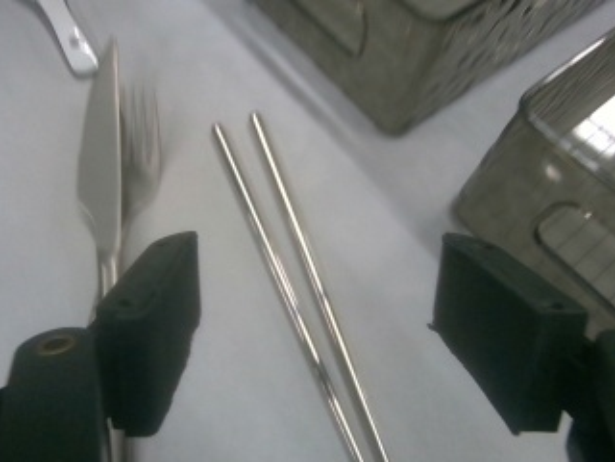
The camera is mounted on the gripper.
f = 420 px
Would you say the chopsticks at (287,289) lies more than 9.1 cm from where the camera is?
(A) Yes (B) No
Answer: (A) Yes
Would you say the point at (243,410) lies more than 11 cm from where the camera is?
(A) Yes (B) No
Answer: (A) Yes
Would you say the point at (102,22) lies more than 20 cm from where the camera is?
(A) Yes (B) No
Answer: (A) Yes
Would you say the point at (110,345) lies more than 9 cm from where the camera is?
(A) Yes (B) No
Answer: (B) No
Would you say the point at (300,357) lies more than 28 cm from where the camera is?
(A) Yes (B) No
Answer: (B) No
